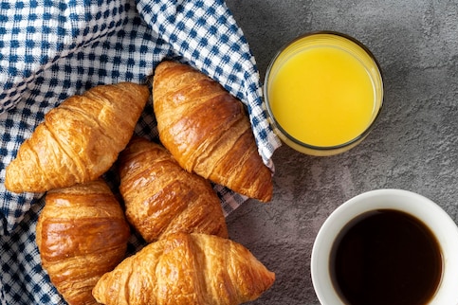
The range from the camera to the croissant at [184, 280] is 52 centimetres.
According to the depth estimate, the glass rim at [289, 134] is 54 centimetres from the camera.
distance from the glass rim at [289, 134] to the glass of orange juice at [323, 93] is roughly 4 centimetres
